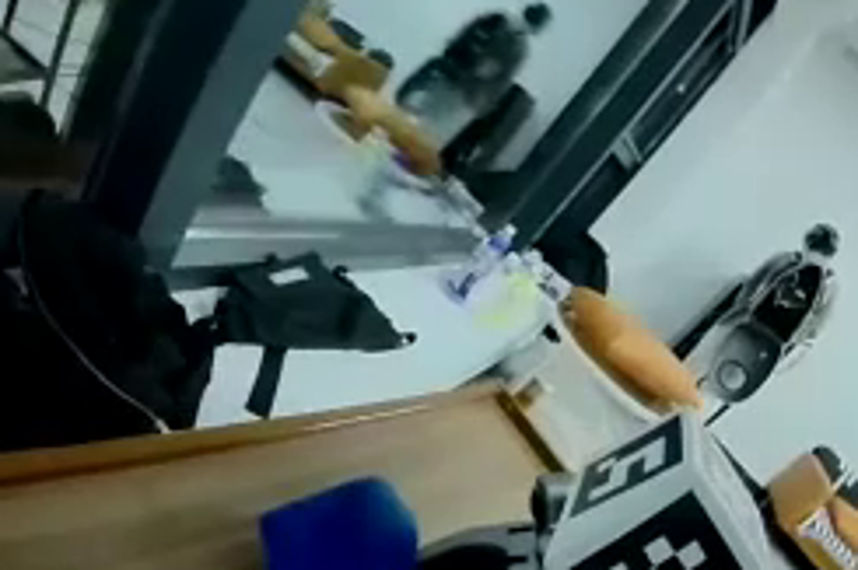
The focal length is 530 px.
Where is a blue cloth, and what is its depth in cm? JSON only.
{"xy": [341, 540], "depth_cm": 25.2}
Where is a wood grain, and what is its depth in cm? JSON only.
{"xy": [12, 557], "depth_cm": 18.9}
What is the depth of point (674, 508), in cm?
16.3
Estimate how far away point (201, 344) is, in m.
0.679
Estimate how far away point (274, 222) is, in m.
1.073
